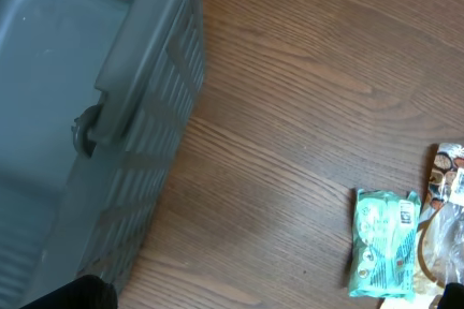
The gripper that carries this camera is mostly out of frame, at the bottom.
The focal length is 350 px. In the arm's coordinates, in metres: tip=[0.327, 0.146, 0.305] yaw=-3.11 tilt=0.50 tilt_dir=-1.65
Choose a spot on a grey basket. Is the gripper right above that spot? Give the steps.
Grey basket: pixel (26, 141)
Where the gripper would land: (256, 213)
Gap right in the picture ≈ -0.250 m
Gap up in the picture ≈ 0.079 m
Picture right, in the arm's axes = (cos(yaw), sin(yaw)) = (cos(-3.11), sin(-3.11)) = (-1.000, -0.032)
Picture up, in the arm's axes = (-sin(yaw), cos(yaw)) = (0.032, -1.000)
Move = gap right × picture right + gap up × picture up = -0.250 × (-1.000, -0.032) + 0.079 × (0.032, -1.000) = (0.253, -0.071) m
New position = tip + move = (0.327, 0.146) + (0.253, -0.071) = (0.580, 0.075) m
Length of the move = √(0.253² + (-0.071)²) = 0.263 m
Lined up (within 0.02 m)? 0.263 ≥ 0.02, so no
